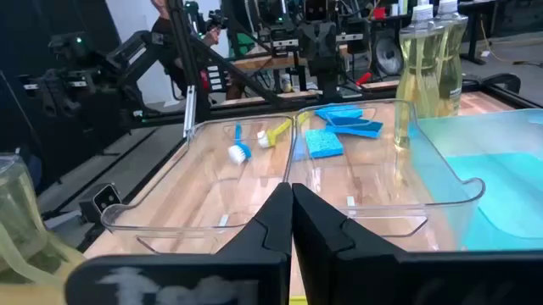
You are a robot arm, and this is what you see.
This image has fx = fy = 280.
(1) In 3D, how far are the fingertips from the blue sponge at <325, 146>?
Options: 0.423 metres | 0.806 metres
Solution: 0.423 metres
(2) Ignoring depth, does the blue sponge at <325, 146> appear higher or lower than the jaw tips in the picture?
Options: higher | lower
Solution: higher
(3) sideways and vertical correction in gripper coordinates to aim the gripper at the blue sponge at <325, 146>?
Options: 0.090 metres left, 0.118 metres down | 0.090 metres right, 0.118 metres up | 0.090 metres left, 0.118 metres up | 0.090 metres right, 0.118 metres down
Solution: 0.090 metres right, 0.118 metres down
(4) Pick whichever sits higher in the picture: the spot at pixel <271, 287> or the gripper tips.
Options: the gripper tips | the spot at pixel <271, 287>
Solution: the gripper tips
